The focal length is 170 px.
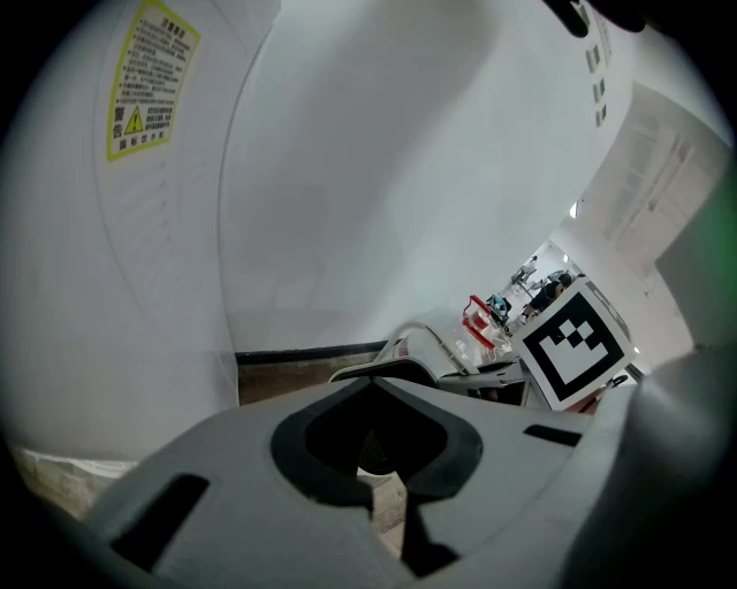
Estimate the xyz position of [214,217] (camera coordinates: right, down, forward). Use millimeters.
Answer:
(-214, -108, 184)

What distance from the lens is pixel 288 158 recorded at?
0.182m

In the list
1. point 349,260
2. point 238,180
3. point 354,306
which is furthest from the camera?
point 354,306

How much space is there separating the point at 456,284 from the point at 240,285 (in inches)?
26.20

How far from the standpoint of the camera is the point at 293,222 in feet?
0.838

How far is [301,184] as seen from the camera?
0.216 metres

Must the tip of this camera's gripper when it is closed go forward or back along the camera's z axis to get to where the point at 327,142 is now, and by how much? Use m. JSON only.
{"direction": "forward", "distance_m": 0.073}

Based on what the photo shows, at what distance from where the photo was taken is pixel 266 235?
0.831 feet

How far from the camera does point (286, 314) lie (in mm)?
423

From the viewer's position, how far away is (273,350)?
533mm

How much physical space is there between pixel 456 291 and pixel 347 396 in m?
0.686

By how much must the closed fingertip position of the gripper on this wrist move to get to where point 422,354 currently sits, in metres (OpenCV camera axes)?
(0.179, 0.156, 0.467)

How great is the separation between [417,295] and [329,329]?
312 mm

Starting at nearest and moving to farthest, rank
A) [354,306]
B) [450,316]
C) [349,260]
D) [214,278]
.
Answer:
[214,278] → [349,260] → [354,306] → [450,316]

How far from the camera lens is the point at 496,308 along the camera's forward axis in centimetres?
222.6

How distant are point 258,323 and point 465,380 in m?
0.466

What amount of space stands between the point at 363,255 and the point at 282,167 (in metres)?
0.223

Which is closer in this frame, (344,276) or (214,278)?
(214,278)

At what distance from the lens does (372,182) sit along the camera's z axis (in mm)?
249

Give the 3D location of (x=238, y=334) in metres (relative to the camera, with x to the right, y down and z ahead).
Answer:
(-0.358, 0.108, 0.411)

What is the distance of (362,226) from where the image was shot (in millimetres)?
308

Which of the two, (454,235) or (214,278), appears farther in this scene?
(454,235)

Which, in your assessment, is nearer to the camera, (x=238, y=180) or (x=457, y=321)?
(x=238, y=180)

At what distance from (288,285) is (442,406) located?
14.19 inches

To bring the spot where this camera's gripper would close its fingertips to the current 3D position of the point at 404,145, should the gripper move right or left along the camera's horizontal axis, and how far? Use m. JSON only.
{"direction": "right", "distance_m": 0.047}

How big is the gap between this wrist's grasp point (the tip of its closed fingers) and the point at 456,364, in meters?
0.127

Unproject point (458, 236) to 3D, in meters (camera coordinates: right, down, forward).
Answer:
(0.238, -0.156, 0.416)
